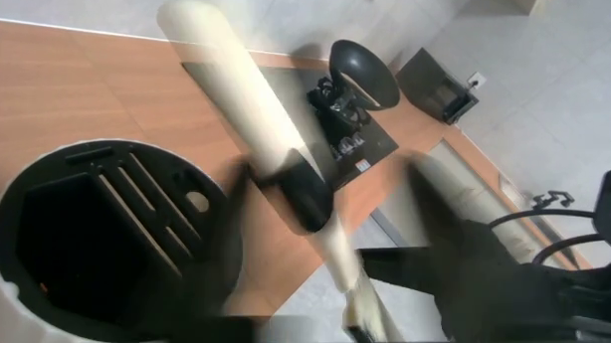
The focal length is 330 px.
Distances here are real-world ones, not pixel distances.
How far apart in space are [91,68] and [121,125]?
0.346 ft

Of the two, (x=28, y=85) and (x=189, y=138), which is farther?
(x=189, y=138)

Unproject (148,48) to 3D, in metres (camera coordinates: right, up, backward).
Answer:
(-0.269, 0.211, -0.556)

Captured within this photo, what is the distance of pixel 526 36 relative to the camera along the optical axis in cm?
127.5

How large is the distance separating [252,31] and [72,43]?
1.209 feet

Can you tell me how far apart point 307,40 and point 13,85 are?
69.2 centimetres

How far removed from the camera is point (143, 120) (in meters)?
0.46

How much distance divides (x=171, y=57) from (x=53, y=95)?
0.23 meters

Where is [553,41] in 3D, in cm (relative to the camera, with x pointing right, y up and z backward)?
(94.0, 49.4, -122.9)

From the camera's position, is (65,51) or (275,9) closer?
(65,51)

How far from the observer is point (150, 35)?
1.891ft

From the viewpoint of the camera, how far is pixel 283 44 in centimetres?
85.2

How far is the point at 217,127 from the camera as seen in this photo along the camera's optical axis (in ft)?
1.81

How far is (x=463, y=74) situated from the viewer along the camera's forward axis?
142.9 centimetres

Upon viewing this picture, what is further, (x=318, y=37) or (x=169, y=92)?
(x=318, y=37)

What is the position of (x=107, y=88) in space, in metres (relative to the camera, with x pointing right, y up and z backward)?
(-0.279, 0.116, -0.455)

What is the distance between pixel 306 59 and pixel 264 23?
0.26 m

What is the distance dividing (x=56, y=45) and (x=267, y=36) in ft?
1.47

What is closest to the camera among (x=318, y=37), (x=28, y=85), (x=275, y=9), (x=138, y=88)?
(x=28, y=85)

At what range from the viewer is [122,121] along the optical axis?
438mm

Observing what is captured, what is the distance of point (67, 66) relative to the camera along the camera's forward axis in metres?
0.43

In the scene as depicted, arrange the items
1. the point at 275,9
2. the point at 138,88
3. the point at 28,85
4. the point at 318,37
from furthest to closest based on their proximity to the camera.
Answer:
the point at 318,37 > the point at 275,9 > the point at 138,88 > the point at 28,85

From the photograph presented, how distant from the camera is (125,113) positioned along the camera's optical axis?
1.474ft
